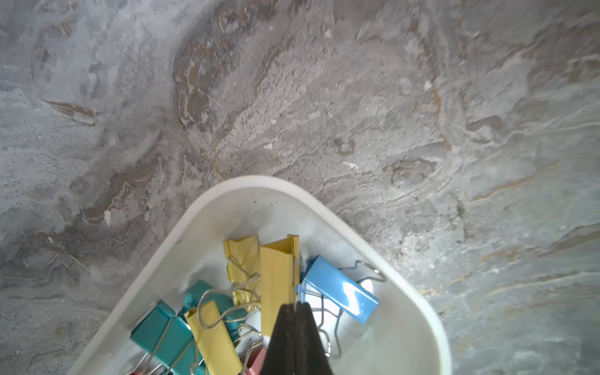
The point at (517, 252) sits 6.3 in from the camera.
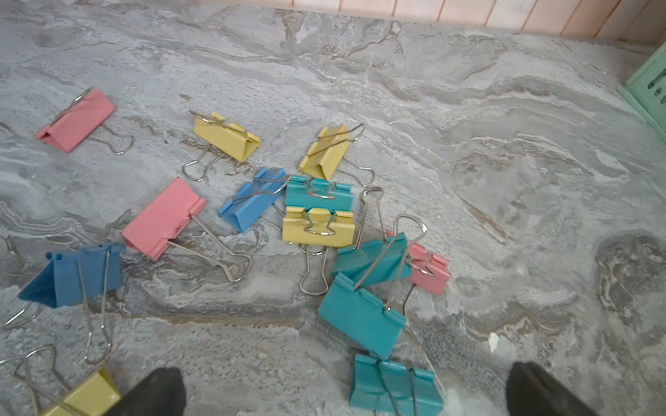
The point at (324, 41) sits 14.9 in from the camera.
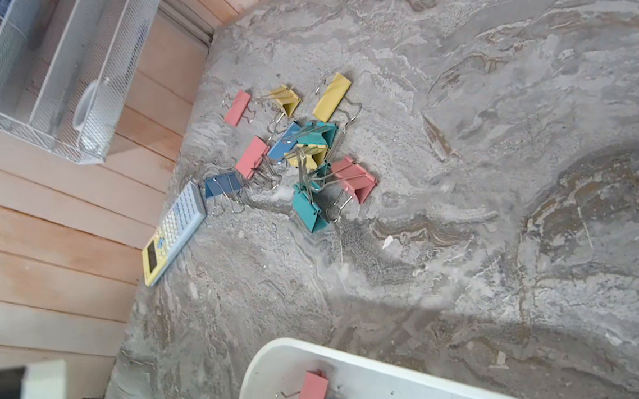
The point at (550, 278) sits 10.2 in from the camera.
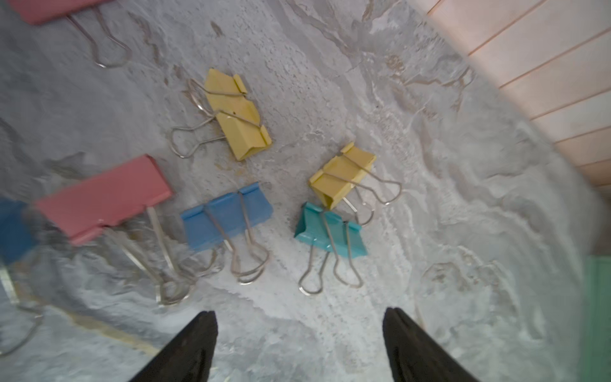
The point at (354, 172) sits 6.3 in from the camera.
